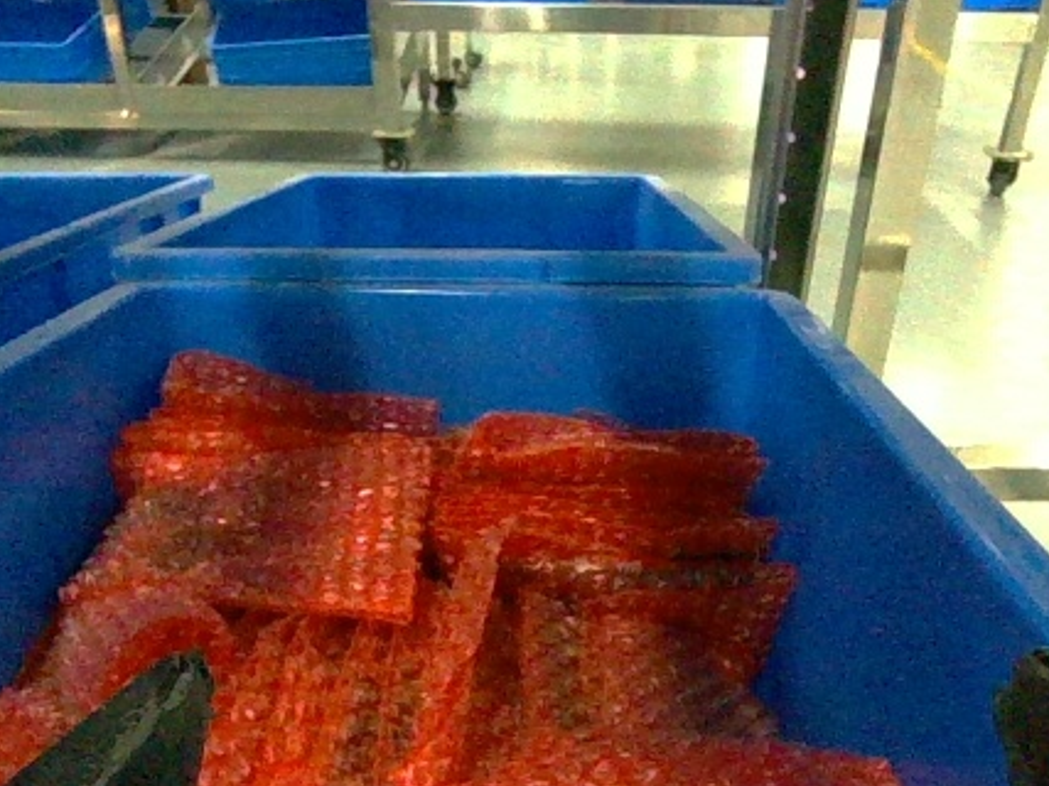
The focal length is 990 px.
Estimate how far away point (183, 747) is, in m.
0.092
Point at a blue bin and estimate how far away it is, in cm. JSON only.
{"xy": [603, 229], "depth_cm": 96.7}
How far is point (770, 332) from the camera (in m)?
0.496
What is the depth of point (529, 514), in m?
0.428
